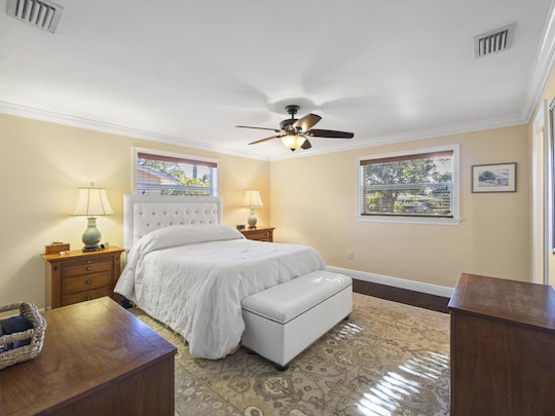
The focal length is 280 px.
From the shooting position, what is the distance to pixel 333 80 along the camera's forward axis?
7.52ft

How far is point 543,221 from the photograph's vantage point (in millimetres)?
2354

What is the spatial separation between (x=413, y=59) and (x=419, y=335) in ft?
7.84

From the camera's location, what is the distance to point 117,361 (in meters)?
1.03

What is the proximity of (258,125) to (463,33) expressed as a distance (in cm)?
236

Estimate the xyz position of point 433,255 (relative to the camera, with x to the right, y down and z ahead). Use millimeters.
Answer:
(2136, 647, 3726)

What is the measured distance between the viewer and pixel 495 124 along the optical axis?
3240mm

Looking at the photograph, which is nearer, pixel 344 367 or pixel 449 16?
pixel 449 16

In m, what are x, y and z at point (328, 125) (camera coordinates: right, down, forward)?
(0.67, -1.07, 3.59)

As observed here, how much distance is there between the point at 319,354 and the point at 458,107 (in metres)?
2.83

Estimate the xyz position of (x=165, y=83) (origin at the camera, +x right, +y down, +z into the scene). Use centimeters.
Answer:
(-95, -106, 241)

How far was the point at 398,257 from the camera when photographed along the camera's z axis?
404cm

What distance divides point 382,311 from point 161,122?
348 centimetres

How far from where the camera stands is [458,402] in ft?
4.43

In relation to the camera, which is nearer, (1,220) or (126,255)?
(1,220)

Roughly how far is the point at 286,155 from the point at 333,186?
1195mm

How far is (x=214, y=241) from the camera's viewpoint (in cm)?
376

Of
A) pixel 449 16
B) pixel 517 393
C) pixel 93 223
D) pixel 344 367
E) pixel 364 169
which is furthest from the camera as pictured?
pixel 364 169

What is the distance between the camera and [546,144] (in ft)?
6.45

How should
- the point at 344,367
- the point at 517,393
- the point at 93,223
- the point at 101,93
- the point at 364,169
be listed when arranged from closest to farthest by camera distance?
1. the point at 517,393
2. the point at 344,367
3. the point at 101,93
4. the point at 93,223
5. the point at 364,169

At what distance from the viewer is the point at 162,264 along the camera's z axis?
2.80 metres

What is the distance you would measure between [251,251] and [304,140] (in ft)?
4.38

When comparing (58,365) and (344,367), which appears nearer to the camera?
(58,365)
